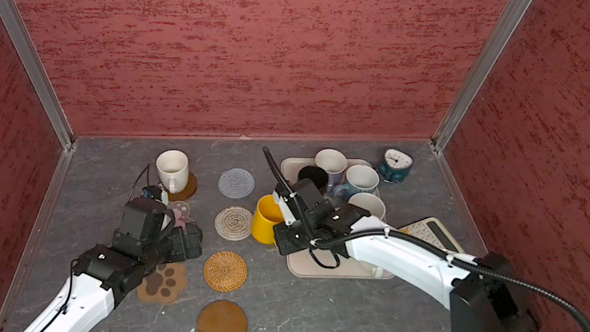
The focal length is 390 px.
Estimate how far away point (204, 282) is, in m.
0.937
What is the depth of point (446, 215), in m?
1.066
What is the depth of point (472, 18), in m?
0.960
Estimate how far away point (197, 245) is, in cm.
73.6
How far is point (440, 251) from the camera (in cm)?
52.2
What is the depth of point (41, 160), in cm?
113.7
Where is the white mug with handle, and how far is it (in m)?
(172, 165), 1.070 m
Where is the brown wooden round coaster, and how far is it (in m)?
(223, 325), 0.871 m
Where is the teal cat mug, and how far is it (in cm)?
(395, 167), 111.3 cm
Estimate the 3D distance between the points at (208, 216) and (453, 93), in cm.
79.2
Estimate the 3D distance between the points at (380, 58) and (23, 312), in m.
1.083
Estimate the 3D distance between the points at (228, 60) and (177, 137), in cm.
33.6
